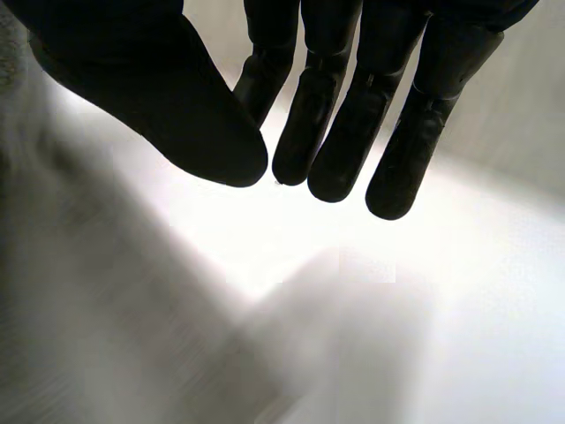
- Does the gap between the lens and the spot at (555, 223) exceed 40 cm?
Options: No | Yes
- Yes
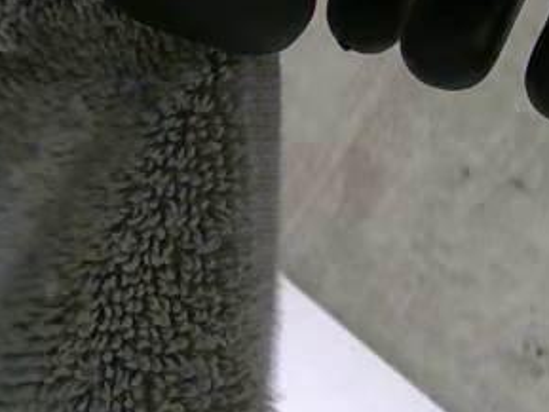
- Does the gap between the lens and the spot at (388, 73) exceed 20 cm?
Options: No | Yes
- Yes
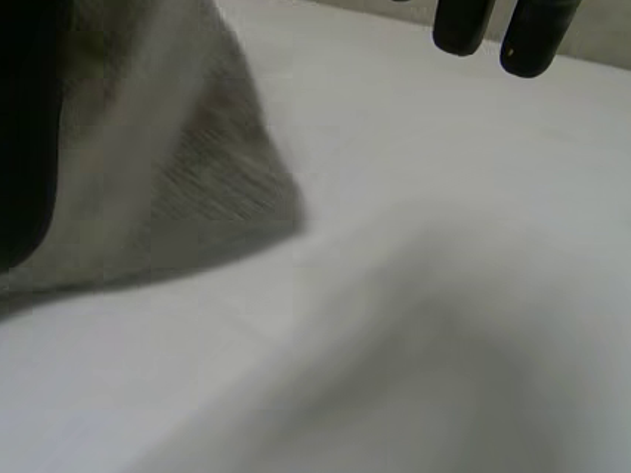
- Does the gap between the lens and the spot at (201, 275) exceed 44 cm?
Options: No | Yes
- No
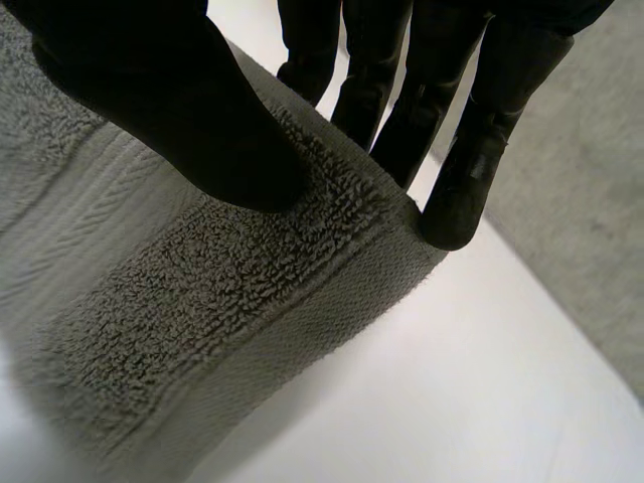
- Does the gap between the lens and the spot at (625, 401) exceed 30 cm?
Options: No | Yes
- Yes
